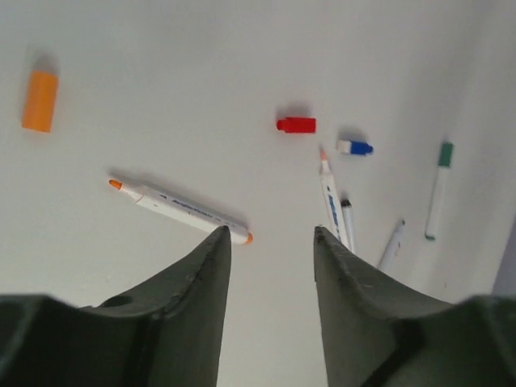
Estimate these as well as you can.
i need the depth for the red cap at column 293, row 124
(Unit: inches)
10.8 inches
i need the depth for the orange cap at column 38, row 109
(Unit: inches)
7.1 inches
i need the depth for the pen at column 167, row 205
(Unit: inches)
9.2 inches
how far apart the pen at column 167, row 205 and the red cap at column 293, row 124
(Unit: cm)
11.5 centimeters
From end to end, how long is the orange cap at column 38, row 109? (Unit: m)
0.031 meters
